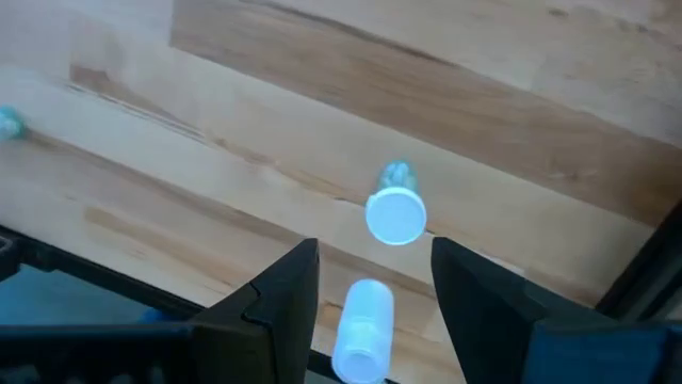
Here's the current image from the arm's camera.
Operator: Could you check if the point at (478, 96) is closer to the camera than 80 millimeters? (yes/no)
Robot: no
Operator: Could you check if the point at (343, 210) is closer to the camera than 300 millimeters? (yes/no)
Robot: yes
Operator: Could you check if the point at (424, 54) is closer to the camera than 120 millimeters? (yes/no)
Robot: no
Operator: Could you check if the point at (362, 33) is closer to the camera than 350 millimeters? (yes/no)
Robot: yes
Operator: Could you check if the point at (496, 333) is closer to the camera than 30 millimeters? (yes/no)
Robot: no
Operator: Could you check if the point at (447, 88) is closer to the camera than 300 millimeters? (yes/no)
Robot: yes
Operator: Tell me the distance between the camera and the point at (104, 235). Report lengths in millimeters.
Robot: about 262 millimeters
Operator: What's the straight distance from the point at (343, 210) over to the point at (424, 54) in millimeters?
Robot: about 104 millimeters
